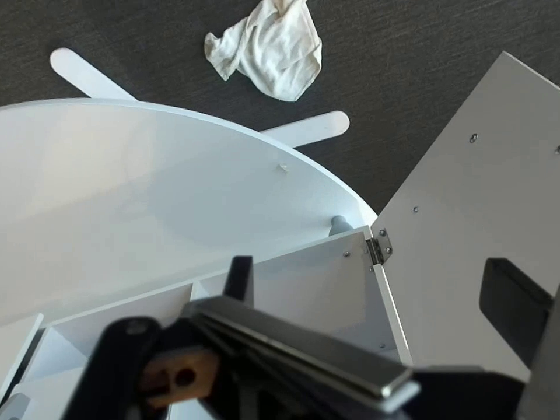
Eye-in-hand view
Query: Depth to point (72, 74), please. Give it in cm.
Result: 128.3 centimeters.
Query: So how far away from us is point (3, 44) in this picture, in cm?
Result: 123.1 centimeters.
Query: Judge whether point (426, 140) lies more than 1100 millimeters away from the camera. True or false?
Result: True.
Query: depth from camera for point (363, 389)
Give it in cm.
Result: 7.8 centimeters.
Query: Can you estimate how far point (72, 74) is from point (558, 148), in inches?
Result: 51.8 inches.
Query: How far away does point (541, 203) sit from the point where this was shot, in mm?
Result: 325 millimeters.
